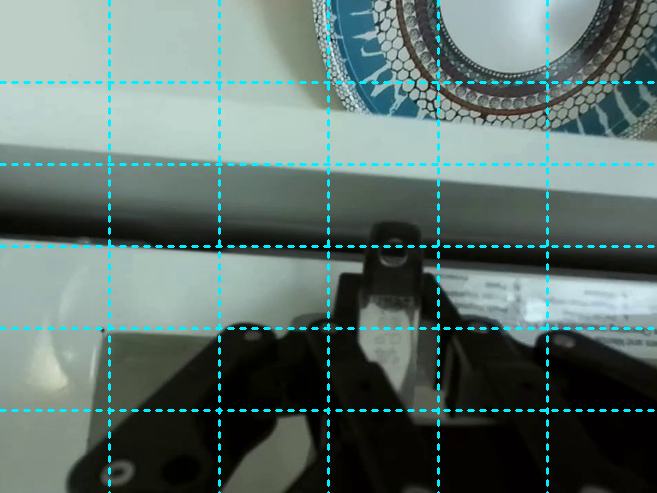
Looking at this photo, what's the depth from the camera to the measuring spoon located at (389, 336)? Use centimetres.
Around 15.3 cm.
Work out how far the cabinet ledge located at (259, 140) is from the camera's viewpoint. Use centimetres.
Around 13.9 cm.
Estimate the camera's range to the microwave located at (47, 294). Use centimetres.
Around 16.1 cm.
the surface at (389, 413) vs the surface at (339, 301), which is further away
The surface at (339, 301).
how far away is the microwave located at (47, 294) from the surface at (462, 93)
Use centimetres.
Around 49.5 cm.
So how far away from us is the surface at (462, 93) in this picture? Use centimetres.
Around 55.5 cm.
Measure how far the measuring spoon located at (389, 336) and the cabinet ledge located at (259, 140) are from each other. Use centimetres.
Around 6.9 cm.
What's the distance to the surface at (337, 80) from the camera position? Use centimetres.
Around 53.4 cm.
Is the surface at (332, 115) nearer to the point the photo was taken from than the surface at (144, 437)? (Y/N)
N.
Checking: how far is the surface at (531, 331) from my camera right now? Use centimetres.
Around 19.3 cm.
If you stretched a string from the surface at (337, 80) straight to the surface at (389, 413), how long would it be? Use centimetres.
Around 48.8 cm.
